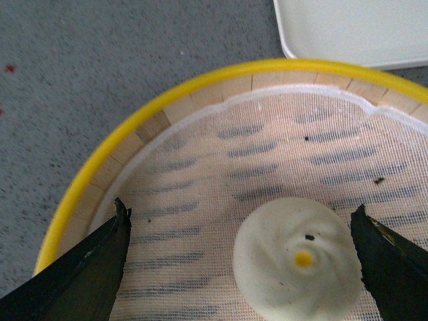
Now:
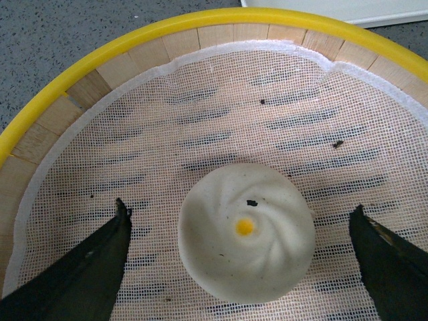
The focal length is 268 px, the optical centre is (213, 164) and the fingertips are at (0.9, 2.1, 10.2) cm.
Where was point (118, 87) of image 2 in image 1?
[176, 123]
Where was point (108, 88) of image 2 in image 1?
[168, 124]
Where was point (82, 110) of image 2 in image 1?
[144, 143]
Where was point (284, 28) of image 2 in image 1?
[331, 76]
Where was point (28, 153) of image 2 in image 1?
[100, 181]
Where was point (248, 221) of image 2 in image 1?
[307, 254]
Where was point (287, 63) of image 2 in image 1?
[330, 105]
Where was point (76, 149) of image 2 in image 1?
[136, 177]
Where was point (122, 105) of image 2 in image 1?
[177, 138]
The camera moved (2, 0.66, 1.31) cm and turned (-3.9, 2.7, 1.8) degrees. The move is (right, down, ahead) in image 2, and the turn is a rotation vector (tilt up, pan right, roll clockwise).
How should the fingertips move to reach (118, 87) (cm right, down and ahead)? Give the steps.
Same point in image 1: (176, 123)
Lens distortion: small
Corrected for the turn = (176, 123) rotated by (3.9, -2.7, -1.8) degrees = (161, 105)
Shift in x = 161 - 118 = 43 px
Pixels from centre = 161 - 213 = -52 px
Depth = (focal length · move right - pixels from centre · move ahead) / shift = (268 · 2 - (-52) · 1.31) / 43 = (536 - (-68.12)) / 43 = 604.12 / 43 = 14.0 cm
Right of the camera = (x - centre x) · depth / focal length = (118 - 213) · 14.0 / 268 = -5.0 cm
Down from the camera = (y - centre y) · depth / focal length = (87 - 164) · 14.0 / 268 = -4.0 cm
From the fingertips = (right, down, depth) - fingertips = (-5.0, -4.0, 14.0) - (0.9, 2.1, 10.2) = (-5.9, -6.1, 3.8) cm
Between the fingers? no
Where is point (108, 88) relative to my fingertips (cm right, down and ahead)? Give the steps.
Same point in image 1: (168, 124)
Lens distortion: small
Corrected for the turn = (168, 124) rotated by (3.9, -2.7, -1.8) degrees = (153, 106)
Shift in x = 153 - 108 = 45 px
Pixels from centre = 153 - 213 = -60 px
Depth = (focal length · move right - pixels from centre · move ahead) / shift = (268 · 2 - (-60) · 1.31) / 45 = (536 - (-78.6)) / 45 = 614.6 / 45 = 13.7 cm
Right of the camera = (x - centre x) · depth / focal length = (108 - 213) · 13.7 / 268 = -5.4 cm
Down from the camera = (y - centre y) · depth / focal length = (88 - 164) · 13.7 / 268 = -3.9 cm
From the fingertips = (right, down, depth) - fingertips = (-5.4, -3.9, 13.7) - (0.9, 2.1, 10.2) = (-6.3, -6.0, 3.5) cm
Between the fingers? no
